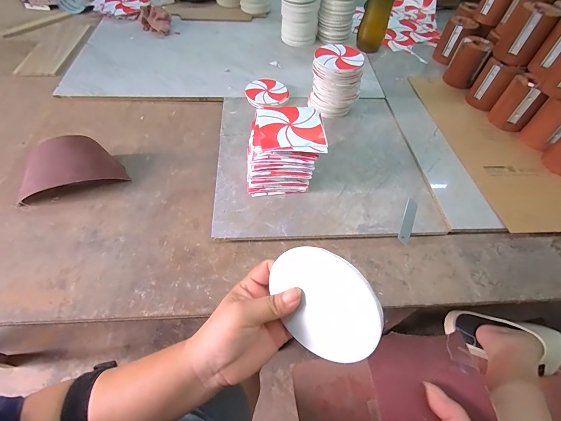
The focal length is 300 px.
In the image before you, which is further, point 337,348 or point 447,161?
point 447,161

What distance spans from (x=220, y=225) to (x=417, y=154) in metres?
0.43

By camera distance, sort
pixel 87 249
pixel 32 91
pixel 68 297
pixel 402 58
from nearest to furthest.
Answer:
pixel 68 297 → pixel 87 249 → pixel 32 91 → pixel 402 58

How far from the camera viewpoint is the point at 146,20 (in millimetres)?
854

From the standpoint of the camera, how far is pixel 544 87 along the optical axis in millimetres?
599

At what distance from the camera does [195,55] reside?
2.688 feet

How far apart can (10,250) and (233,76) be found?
0.58 metres

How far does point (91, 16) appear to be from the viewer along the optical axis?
2.948ft

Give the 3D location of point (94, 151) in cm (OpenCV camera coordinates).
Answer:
(-33.9, -10.8, 54.2)

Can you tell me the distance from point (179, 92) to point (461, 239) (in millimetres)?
690

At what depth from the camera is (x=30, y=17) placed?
0.91m

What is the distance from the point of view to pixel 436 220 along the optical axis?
20.31 inches

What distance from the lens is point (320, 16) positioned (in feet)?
2.71

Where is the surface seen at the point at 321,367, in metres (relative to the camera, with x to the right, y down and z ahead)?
(0.080, 0.310, 0.585)

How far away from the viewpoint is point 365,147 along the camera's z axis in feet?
2.06

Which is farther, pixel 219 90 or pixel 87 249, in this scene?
pixel 219 90

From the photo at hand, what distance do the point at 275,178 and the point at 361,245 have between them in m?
0.18

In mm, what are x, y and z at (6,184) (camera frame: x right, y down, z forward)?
(-501, -48, 543)

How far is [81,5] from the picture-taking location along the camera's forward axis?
96.1cm

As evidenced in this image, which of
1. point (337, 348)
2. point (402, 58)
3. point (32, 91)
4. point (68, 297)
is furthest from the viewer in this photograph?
point (402, 58)

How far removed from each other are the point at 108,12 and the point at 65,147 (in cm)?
64.2

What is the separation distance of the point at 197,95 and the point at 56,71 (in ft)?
1.23

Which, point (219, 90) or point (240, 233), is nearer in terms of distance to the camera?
point (240, 233)
